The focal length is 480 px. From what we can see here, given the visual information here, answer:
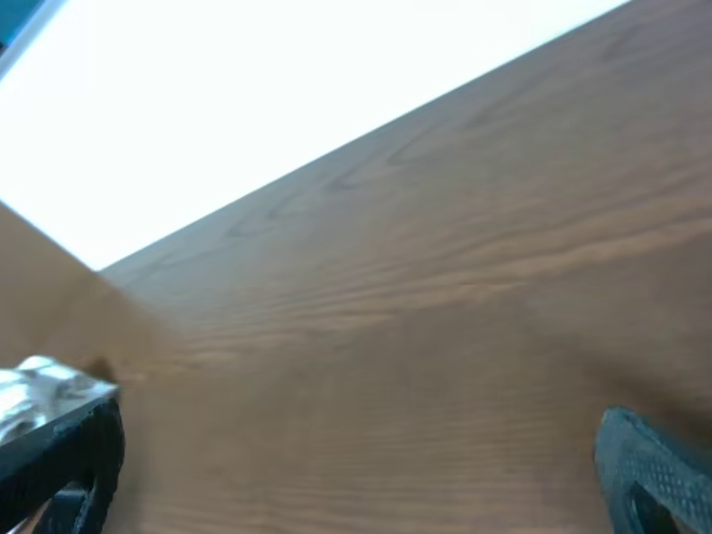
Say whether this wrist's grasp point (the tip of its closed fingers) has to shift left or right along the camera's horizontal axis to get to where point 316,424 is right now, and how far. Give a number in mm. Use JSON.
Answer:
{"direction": "left", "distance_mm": 29}

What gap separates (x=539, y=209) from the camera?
36.3 centimetres

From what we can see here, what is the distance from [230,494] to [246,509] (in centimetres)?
2.4

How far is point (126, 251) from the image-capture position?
3.222 ft

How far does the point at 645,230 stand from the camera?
0.968 feet

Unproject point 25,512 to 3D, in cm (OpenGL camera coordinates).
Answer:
(-4.8, -3.5, -6.9)

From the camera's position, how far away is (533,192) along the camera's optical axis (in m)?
0.381

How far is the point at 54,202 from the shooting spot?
3.018 feet

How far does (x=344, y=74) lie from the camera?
2.035 ft

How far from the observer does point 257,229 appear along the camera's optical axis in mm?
662

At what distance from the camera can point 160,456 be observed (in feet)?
1.447

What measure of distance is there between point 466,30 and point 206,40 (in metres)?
0.332

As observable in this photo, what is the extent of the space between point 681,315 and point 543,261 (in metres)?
0.094

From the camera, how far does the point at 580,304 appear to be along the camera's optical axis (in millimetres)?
288

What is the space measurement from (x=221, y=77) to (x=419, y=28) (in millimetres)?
278

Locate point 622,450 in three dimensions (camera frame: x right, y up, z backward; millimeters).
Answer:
(48, -33, -86)

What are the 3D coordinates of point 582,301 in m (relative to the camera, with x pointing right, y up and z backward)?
(0.137, -0.021, -0.289)

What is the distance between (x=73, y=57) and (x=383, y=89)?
0.452 meters

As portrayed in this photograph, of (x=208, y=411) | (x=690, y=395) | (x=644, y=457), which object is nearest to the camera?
(x=644, y=457)

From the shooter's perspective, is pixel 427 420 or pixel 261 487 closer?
pixel 427 420

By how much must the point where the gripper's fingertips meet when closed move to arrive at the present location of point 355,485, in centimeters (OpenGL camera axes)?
(-0.1, -10.1, -20.3)

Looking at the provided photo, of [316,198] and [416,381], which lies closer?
[416,381]

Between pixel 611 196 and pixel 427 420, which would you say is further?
pixel 611 196

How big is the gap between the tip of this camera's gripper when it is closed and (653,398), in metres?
0.199

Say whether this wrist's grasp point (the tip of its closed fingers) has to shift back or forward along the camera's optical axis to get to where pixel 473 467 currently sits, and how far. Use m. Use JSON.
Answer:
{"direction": "forward", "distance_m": 0.166}

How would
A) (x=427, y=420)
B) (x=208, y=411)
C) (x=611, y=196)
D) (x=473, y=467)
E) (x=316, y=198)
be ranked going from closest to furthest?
(x=473, y=467), (x=427, y=420), (x=611, y=196), (x=208, y=411), (x=316, y=198)

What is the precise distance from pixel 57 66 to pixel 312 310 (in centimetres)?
57.8
